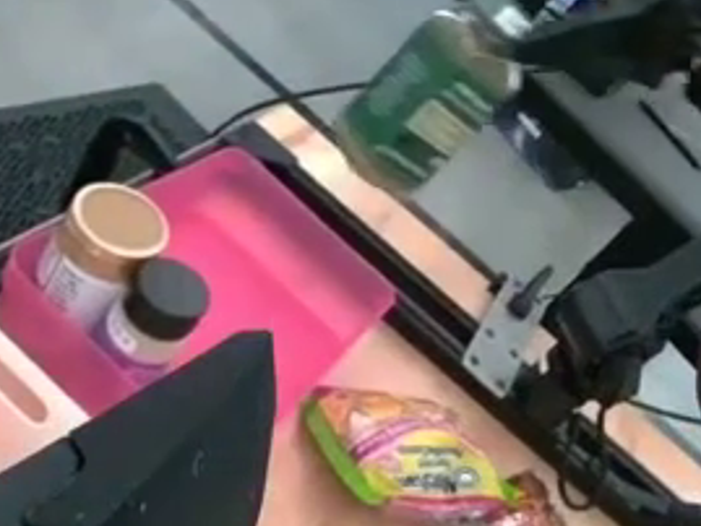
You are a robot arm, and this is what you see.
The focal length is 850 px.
### length the small spice jar near (157, 311) please
Give it in cm.
about 6.4 cm

### length the tan-lidded cup please
Give it in cm.
about 7.9 cm

### Please work out how wide the tan-lidded cup is. Give it in cm.
about 4.9 cm

